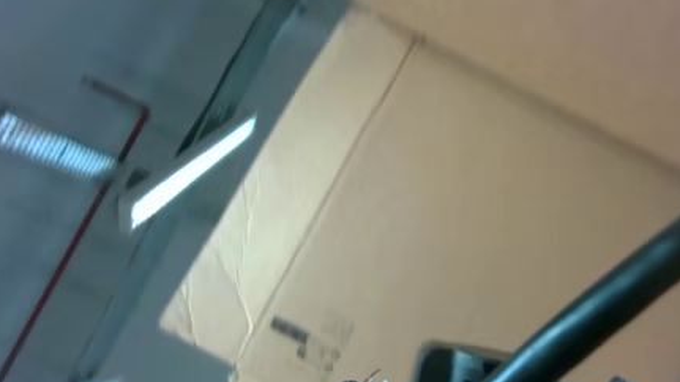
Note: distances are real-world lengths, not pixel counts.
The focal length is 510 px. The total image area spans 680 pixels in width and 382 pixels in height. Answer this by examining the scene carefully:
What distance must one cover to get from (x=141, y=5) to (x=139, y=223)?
49.91 inches

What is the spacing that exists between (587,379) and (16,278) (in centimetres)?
303.3

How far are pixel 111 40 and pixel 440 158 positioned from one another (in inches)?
103.29

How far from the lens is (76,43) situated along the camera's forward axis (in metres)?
2.781

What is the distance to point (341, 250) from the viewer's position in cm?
87.3

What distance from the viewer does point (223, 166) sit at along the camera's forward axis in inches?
141.75

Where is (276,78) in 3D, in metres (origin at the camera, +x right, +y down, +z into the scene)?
(-0.424, -0.773, 3.653)

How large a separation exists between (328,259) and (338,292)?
58 millimetres

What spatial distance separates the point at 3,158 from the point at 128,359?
145.7 centimetres

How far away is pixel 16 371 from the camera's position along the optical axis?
9.962 ft

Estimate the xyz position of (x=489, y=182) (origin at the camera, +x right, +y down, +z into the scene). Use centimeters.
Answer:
(25.8, -1.5, 86.1)

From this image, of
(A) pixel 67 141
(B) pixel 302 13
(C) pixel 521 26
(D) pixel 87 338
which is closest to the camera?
(C) pixel 521 26

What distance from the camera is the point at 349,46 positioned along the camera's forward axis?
3.062 ft

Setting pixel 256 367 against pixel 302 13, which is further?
pixel 302 13

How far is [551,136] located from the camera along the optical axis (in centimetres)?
86.1

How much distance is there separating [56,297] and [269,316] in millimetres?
2776

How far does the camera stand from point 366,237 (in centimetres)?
87.1

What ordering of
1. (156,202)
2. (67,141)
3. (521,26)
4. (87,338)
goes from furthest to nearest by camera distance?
(87,338)
(156,202)
(67,141)
(521,26)

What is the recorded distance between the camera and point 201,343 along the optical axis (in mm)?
869

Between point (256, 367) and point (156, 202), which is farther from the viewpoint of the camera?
point (156, 202)

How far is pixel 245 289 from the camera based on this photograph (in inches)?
34.73

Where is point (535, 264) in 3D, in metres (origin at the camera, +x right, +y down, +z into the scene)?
(0.331, 0.124, 0.831)
